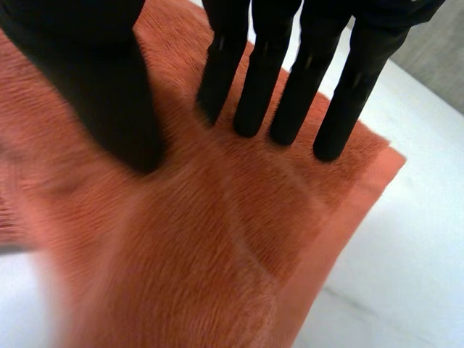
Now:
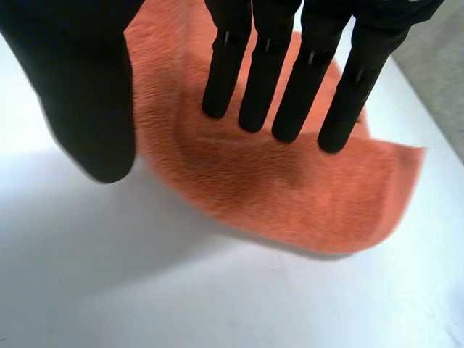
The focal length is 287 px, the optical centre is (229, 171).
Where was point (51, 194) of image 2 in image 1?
out of view
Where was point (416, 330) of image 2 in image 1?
out of view
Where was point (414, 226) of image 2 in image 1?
out of view
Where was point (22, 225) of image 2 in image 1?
out of view
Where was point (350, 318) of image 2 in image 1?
out of view
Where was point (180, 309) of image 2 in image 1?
out of view
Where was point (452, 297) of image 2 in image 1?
out of view
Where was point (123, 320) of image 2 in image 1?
out of view
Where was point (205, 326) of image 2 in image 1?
out of view
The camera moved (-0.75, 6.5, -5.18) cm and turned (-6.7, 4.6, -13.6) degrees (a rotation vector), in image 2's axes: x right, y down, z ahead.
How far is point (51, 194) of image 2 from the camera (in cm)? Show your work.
Match in image 1: out of view, so can't triangulate
Estimated depth ≈ 13.8 cm
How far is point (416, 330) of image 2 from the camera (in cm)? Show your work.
Match in image 1: out of view, so can't triangulate
Estimated depth ≈ 22.4 cm
